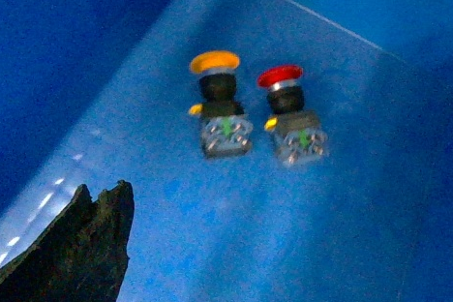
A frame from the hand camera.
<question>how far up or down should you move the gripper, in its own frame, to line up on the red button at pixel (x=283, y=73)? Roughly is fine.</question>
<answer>0.07m down</answer>
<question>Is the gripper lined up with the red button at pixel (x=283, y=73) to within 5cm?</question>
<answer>nope</answer>
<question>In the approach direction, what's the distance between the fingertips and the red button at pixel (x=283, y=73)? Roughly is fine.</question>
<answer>about 0.23m</answer>
